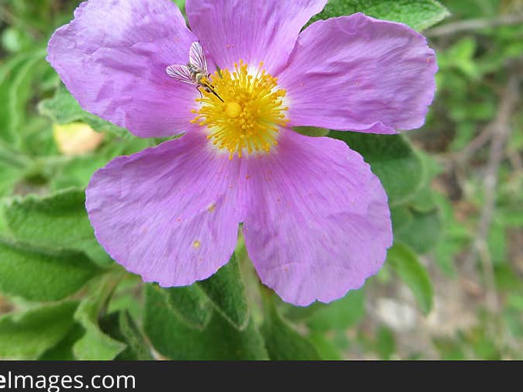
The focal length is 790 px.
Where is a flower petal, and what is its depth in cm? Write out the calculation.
Pixel: (316, 219)
Opposite edges: (303, 136), (326, 301)
Size in the image = sqrt((326 - 303)**2 + (301 - 136)**2) = 167 px
Real size ~ 2.2 cm
Depth = focal length * real size / size in the image = 790 * 2.2 / 167 = 10.4 cm
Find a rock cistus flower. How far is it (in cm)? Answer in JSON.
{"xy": [245, 118], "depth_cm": 11.2}
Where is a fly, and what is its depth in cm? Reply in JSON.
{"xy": [194, 71], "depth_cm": 10.8}
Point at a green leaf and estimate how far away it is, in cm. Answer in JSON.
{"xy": [14, 262], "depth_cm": 11.9}
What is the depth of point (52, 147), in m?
0.16
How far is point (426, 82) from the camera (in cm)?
10.0
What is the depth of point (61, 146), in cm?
15.5
